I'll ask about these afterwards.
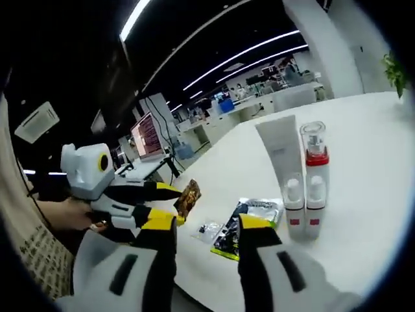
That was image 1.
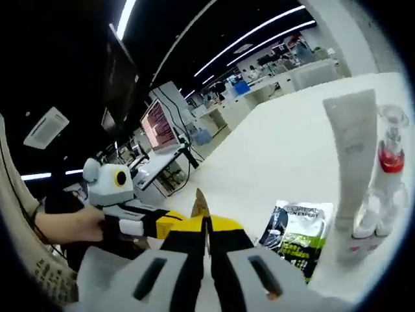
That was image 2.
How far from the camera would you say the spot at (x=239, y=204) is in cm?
30.1 cm.
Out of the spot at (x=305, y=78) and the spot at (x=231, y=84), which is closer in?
The spot at (x=305, y=78).
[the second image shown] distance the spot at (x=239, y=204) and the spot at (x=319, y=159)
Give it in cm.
22.6 cm.
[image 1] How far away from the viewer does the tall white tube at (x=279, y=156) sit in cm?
17.9 cm.
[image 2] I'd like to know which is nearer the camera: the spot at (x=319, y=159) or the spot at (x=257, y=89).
The spot at (x=319, y=159).
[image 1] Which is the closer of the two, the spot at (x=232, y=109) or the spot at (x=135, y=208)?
The spot at (x=135, y=208).
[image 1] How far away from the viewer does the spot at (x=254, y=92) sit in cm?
434.1 cm.
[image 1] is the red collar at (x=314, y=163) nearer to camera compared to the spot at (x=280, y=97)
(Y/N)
Y.
